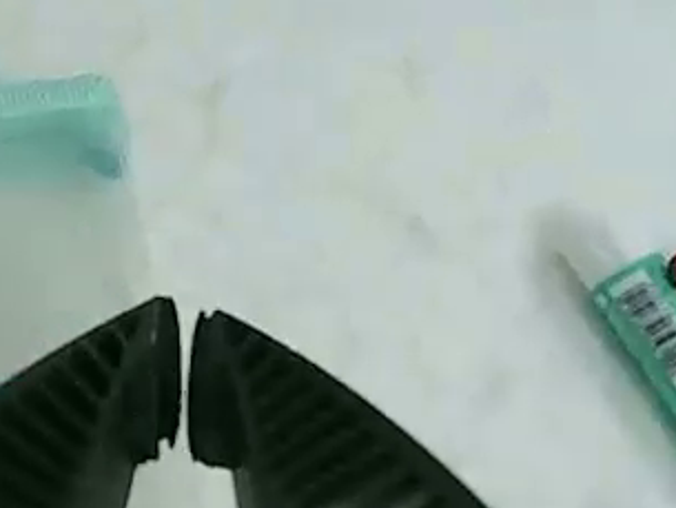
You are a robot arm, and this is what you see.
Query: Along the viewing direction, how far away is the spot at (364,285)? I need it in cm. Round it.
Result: Somewhere near 26 centimetres.
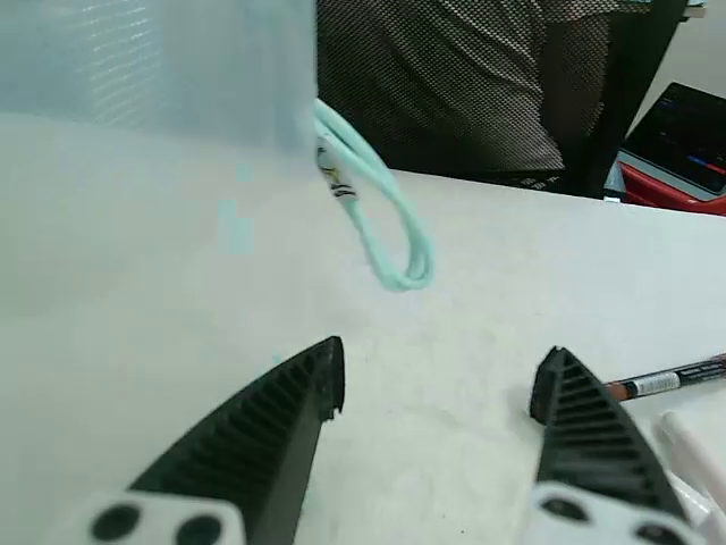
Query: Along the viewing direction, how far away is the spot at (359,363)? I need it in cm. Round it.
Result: Somewhere near 28 centimetres.
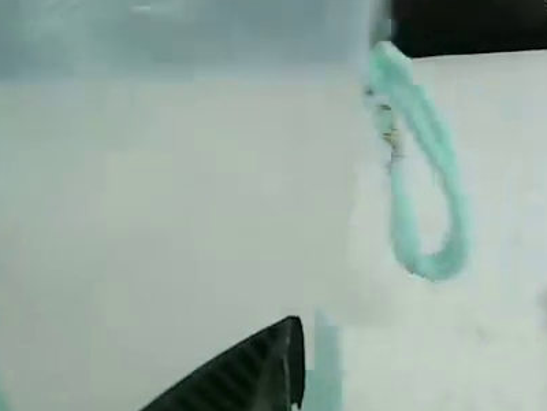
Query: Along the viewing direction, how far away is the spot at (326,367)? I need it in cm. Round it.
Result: Somewhere near 29 centimetres.
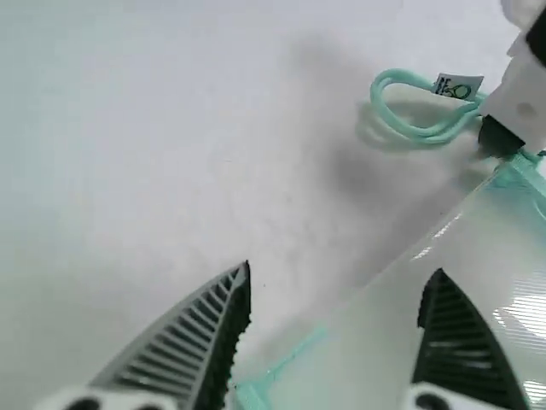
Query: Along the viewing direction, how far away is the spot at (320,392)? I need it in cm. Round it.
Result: Somewhere near 21 centimetres.
